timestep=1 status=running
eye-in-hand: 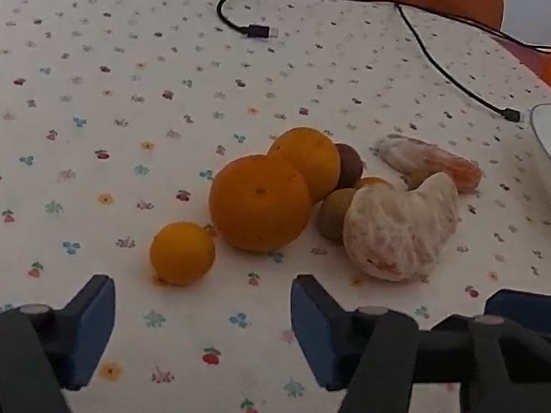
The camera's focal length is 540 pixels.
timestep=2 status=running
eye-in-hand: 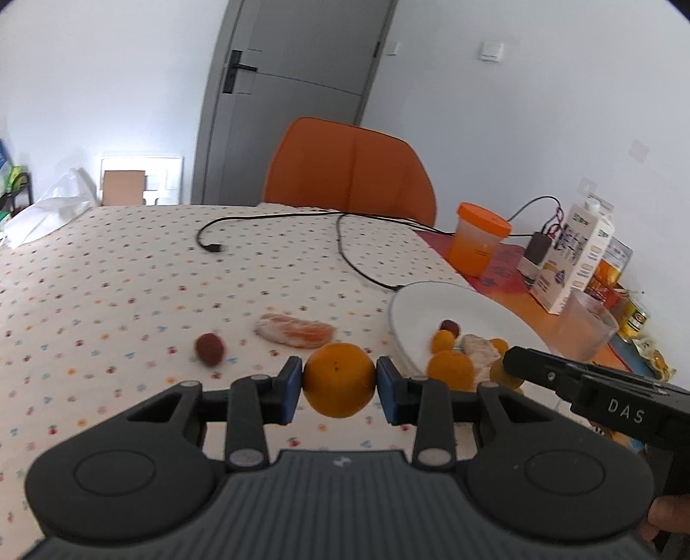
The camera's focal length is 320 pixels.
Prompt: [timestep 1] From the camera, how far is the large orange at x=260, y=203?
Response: 21.6 cm

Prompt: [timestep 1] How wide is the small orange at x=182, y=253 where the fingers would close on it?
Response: 2.6 cm

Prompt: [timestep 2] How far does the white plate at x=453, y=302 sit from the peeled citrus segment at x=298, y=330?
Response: 20.2 cm

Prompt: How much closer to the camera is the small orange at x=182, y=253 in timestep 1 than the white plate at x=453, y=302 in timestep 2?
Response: 17.4 cm

